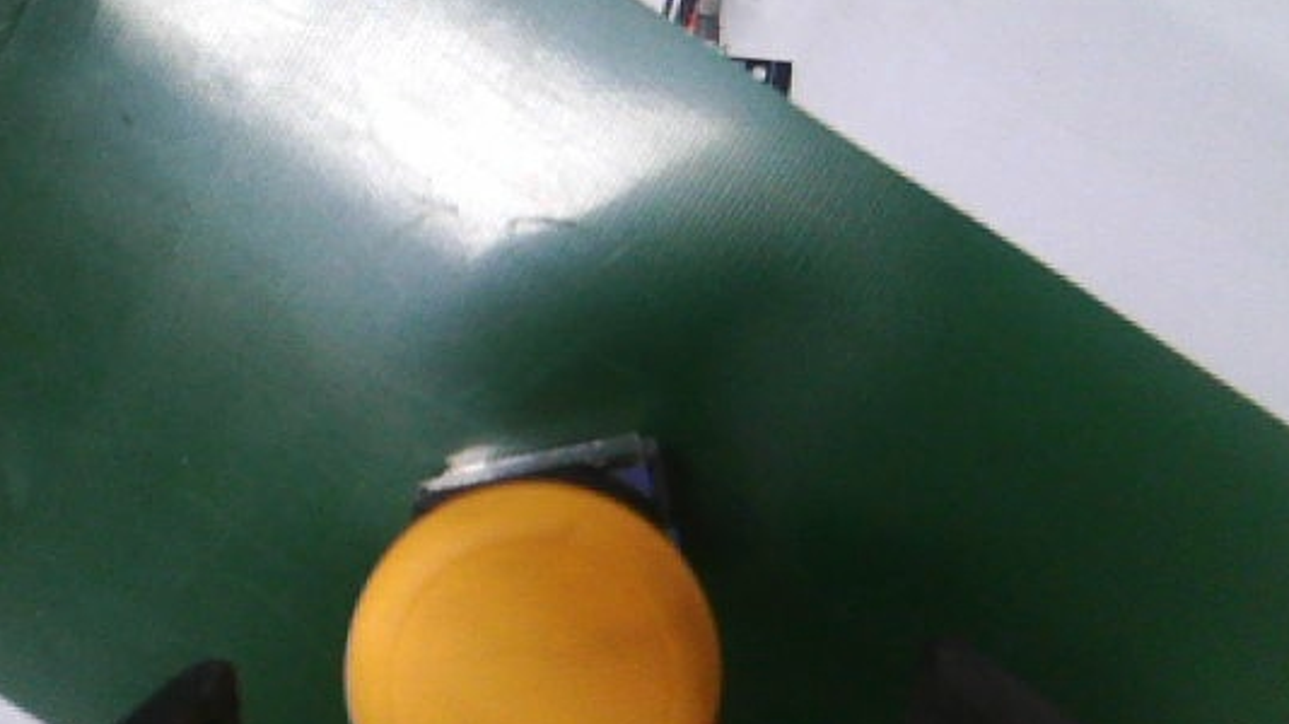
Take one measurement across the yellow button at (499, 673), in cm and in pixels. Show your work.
Physical size ≈ 4.0 cm
Edges: (346, 673), (720, 673)
Size in pixels = 720 − 346 = 374 px
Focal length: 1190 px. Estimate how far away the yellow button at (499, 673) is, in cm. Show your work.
Depth = focal length × physical size ÷ size in pixels = 1190 × 4.0 ÷ 374 = 12.7 cm
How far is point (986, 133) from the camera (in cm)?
25.3
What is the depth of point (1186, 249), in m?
0.254
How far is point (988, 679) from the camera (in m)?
0.105
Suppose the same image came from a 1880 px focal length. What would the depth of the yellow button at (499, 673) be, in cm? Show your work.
Depth = focal length × physical size ÷ size in pixels = 1880 × 4.0 ÷ 374 = 20.1 cm
